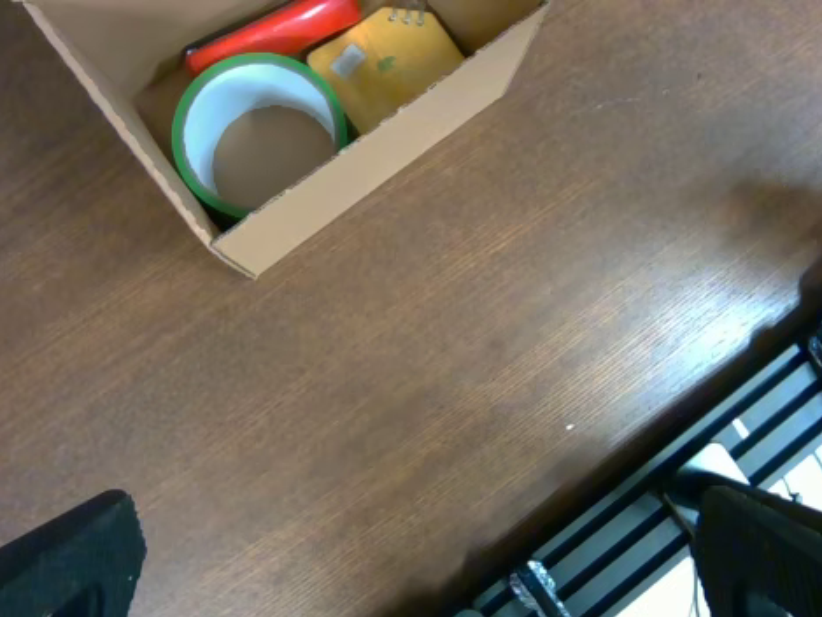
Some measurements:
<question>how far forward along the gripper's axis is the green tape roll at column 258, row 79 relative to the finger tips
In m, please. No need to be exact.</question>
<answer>0.27m</answer>
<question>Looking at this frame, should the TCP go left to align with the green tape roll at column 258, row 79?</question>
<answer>yes</answer>
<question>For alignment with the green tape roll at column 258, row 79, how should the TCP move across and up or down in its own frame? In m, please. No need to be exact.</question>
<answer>left: 0.09m, up: 0.05m</answer>
